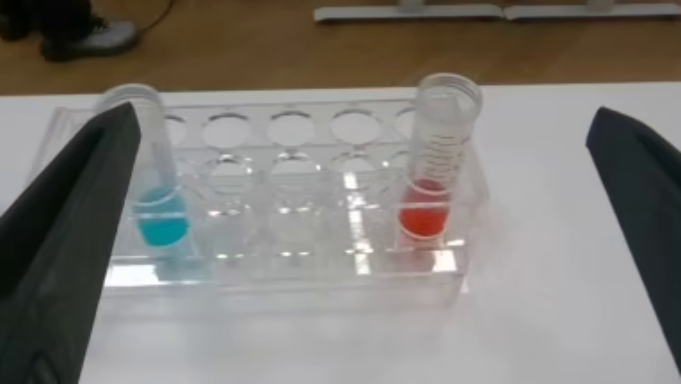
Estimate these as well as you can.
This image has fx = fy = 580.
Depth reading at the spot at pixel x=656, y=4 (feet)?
6.0
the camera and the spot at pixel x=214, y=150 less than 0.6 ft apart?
Nope.
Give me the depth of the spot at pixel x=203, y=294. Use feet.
1.1
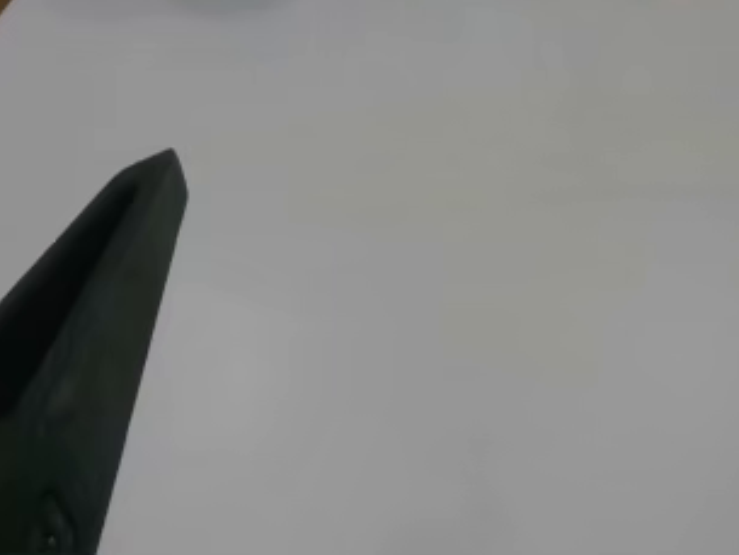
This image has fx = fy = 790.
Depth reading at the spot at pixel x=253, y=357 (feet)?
0.9
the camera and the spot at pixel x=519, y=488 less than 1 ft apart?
Yep.
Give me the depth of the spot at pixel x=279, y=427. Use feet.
0.9
